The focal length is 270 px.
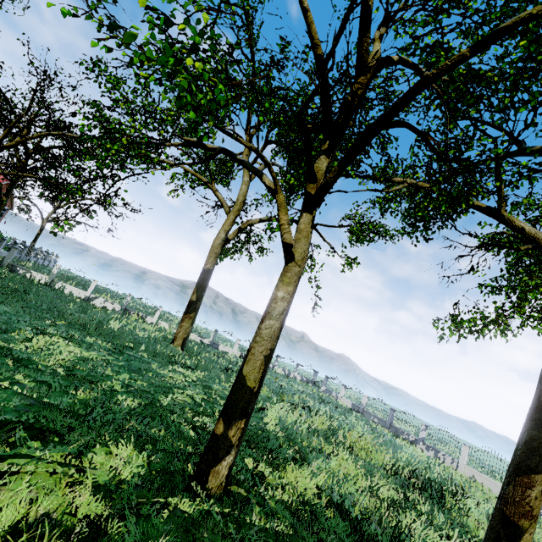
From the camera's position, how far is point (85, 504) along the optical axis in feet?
14.2

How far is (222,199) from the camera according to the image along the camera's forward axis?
24125 millimetres

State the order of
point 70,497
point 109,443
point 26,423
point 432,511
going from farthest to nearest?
point 432,511 > point 109,443 > point 26,423 > point 70,497

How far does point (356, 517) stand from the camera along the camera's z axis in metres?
6.68

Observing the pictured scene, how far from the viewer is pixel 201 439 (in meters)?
8.16

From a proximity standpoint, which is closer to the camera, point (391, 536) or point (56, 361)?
point (391, 536)

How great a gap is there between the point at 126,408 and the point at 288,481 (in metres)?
5.15

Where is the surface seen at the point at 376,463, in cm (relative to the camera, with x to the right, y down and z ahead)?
(451, 825, 1160)

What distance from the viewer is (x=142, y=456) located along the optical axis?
6.15 metres

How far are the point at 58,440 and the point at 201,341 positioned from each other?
25004mm

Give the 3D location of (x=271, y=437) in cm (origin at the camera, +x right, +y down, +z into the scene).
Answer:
(2, 665, 1083)

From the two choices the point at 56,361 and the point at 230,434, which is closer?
the point at 230,434

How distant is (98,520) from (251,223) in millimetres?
21204

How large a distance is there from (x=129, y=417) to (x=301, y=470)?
210 inches

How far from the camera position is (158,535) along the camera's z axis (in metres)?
4.40

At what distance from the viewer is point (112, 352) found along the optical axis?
13.3 m

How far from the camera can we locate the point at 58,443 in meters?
5.50

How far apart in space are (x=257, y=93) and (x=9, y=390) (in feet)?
31.0

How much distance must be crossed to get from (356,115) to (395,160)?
105 inches

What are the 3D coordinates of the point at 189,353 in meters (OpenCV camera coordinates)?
(-5.94, 6.00, 19.69)

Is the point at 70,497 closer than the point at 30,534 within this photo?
No

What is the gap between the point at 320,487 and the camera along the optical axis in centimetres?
818

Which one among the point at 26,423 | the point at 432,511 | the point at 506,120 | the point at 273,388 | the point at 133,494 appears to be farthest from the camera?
the point at 273,388
